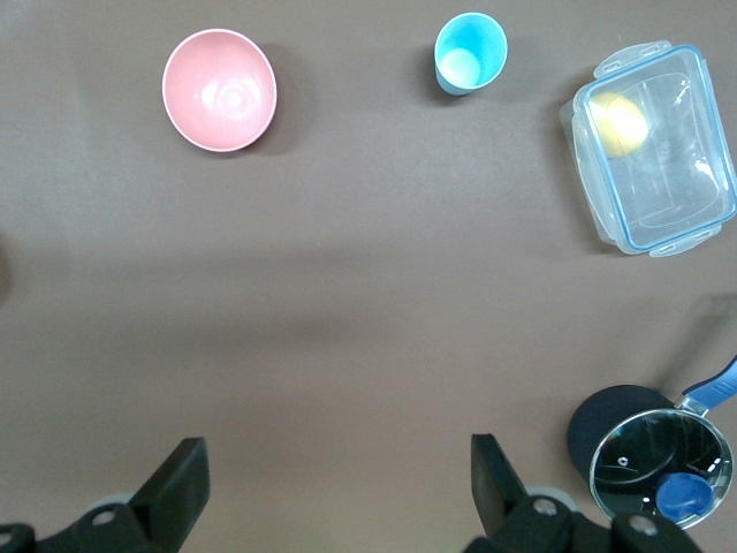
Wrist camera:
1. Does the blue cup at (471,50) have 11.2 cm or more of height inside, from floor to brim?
No
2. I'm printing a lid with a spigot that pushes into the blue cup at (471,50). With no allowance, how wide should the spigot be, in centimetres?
7.2
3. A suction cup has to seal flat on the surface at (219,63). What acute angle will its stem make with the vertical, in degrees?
27
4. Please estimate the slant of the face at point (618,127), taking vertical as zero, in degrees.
78
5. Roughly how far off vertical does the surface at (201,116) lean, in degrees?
65
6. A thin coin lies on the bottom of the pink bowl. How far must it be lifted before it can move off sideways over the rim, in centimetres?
3.0
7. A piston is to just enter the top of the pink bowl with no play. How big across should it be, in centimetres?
12.7
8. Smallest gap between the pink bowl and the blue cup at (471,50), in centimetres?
19.1
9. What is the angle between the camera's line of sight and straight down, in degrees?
11
